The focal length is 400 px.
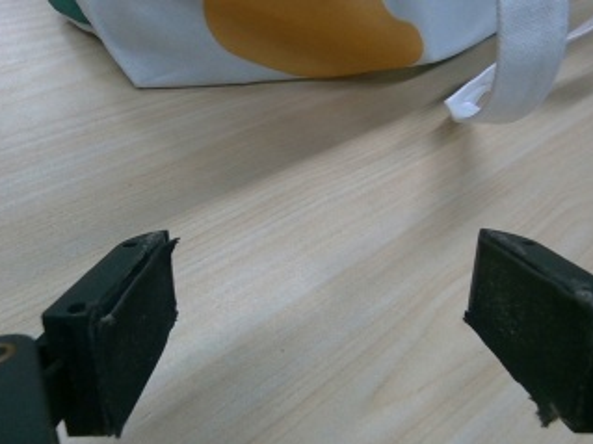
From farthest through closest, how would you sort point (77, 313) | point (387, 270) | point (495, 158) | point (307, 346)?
point (495, 158) > point (387, 270) > point (307, 346) > point (77, 313)

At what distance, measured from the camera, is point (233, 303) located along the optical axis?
140mm

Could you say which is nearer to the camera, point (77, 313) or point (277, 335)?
point (77, 313)

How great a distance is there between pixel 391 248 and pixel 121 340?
0.119 metres

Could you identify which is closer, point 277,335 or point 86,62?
point 277,335

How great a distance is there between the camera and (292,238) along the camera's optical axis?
16.0cm

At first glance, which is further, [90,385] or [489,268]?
[489,268]

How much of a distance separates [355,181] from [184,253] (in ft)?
0.270

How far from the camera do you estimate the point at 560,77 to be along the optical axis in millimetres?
273

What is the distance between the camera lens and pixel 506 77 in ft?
0.475

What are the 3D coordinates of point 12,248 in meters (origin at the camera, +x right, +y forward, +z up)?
(-0.097, 0.135, -0.009)

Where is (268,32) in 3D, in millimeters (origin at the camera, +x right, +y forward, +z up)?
(-12, 177, 83)

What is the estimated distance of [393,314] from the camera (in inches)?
5.89

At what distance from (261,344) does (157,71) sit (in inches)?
5.25

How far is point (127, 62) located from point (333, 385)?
16.4cm

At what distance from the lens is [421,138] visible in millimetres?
209

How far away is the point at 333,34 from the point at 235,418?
0.160m

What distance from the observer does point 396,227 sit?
173 mm

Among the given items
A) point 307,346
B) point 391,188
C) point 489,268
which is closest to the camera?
point 489,268

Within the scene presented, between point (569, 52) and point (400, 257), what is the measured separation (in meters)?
0.247

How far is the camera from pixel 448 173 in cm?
19.8

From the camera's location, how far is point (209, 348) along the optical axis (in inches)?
5.11

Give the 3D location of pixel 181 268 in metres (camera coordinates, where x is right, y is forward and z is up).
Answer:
(-0.041, 0.143, -0.017)
